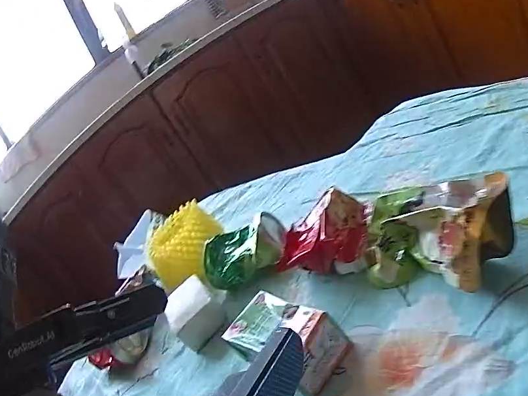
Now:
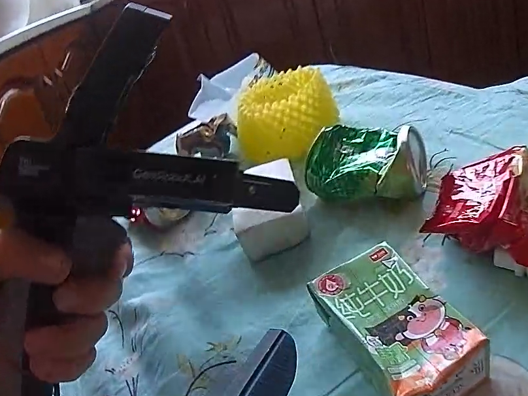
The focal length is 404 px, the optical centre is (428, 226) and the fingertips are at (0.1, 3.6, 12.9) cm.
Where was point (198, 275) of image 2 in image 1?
[166, 378]
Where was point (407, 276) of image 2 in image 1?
[276, 303]
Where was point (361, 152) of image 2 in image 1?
[239, 246]
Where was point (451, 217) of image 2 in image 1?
[294, 255]
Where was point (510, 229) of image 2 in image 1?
[331, 243]
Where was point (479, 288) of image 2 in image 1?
[336, 294]
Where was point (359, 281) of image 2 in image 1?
[251, 320]
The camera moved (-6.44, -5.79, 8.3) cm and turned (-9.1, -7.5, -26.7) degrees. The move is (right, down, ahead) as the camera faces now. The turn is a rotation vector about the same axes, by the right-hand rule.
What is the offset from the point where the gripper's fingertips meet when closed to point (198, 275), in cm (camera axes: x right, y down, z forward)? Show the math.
Match in image 1: (166, 378)
Lens distortion: large, but it mostly cancels out here
With the camera's turn undone = (166, 378) rotated by (9.1, 7.5, 26.7) degrees = (217, 194)
Parallax in y = 194 - 275 = -81 px
Pixels from centre = 194 - 226 = -32 px
Depth = (focal length · move down - pixels from centre · move ahead) / parallax = (404 · (-5.79) - (-32) · 8.3) / (-81) = (-2339.16 - (-265.6)) / (-81) = -2073.56 / (-81) = 25.6 cm
Right of the camera ≈ -16.7 cm
Down from the camera ≈ 3.6 cm
From the fingertips = (right, down, depth) - fingertips = (-16.7, 3.6, 25.6) - (0.1, 3.6, 12.9) = (-16.8, 0.0, 12.7) cm
Would closing now pinch that exact spot? no
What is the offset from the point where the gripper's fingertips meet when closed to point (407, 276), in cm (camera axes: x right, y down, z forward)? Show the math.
Match in image 1: (276, 303)
Lens distortion: large, but it mostly cancels out here
With the camera's turn undone = (276, 303) rotated by (9.1, 7.5, 26.7) degrees = (330, 177)
Parallax in y = 177 - 276 = -99 px
Pixels from centre = 177 - 226 = -49 px
Depth = (focal length · move down - pixels from centre · move ahead) / parallax = (404 · (-5.79) - (-49) · 8.3) / (-99) = (-2339.16 - (-406.7)) / (-99) = -1932.46 / (-99) = 19.5 cm
Right of the camera = (x - centre x) · depth / focal length = (407 - 428) · 19.5 / 404 = -1.0 cm
Down from the camera = (y - centre y) · depth / focal length = (276 - 226) · 19.5 / 404 = 2.4 cm
From the fingertips = (right, down, depth) - fingertips = (-1.0, 2.4, 19.5) - (0.1, 3.6, 12.9) = (-1.1, -1.2, 6.6) cm
Would closing now pinch that exact spot? no
